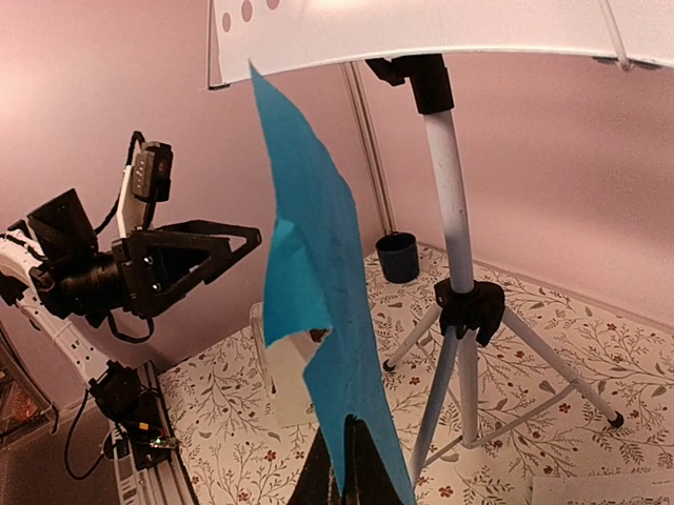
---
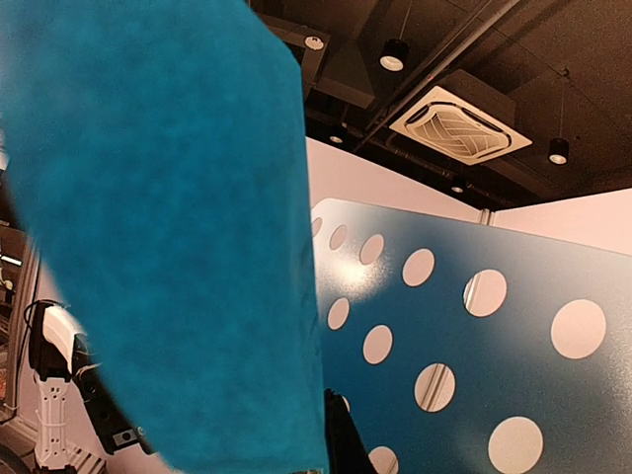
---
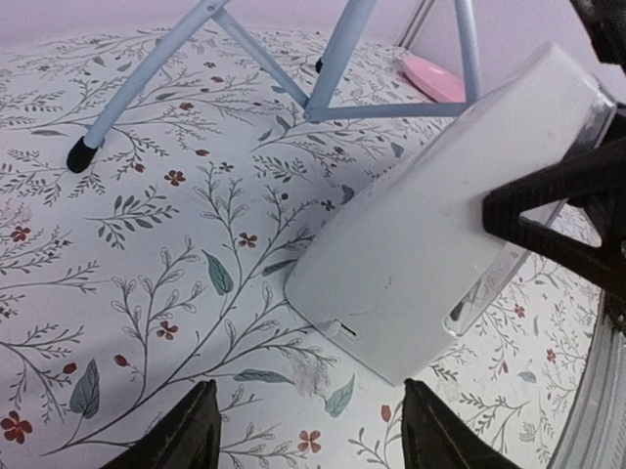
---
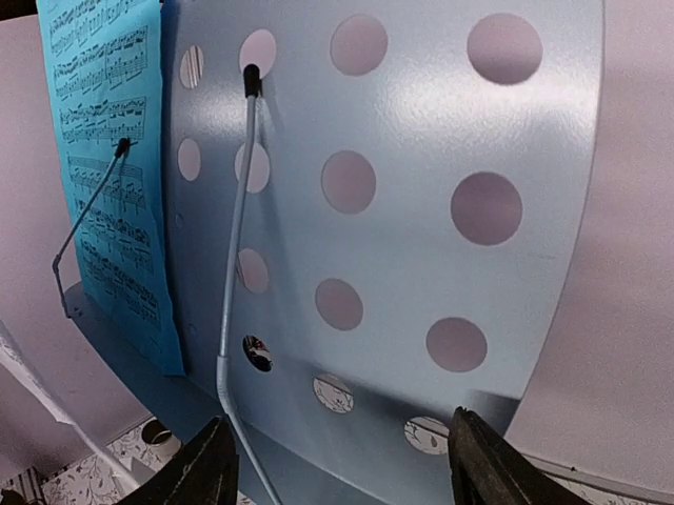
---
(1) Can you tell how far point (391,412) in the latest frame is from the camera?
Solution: 12.3 cm.
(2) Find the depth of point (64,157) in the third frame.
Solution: 21.8 cm.
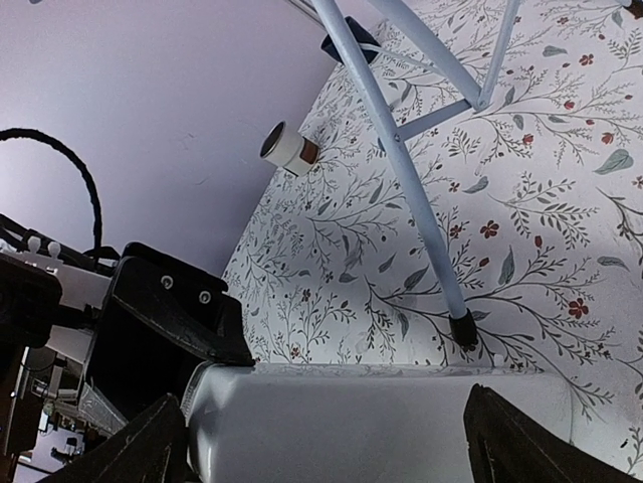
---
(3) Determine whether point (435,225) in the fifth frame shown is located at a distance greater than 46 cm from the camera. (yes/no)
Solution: No.
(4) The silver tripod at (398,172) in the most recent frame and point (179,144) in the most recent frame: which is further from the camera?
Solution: Point (179,144) in the most recent frame.
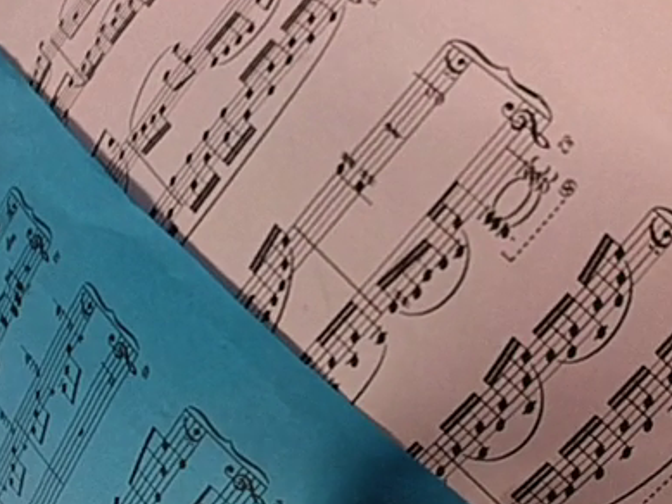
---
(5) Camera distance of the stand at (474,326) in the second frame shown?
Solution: 12.8 cm.
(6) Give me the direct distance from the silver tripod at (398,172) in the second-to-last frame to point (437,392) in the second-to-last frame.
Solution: 13.5 cm.
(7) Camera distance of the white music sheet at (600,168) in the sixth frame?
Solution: 9.0 cm.
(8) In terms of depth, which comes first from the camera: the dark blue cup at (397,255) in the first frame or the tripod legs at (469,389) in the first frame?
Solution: The tripod legs.
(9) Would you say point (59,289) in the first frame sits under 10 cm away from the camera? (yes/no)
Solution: No.
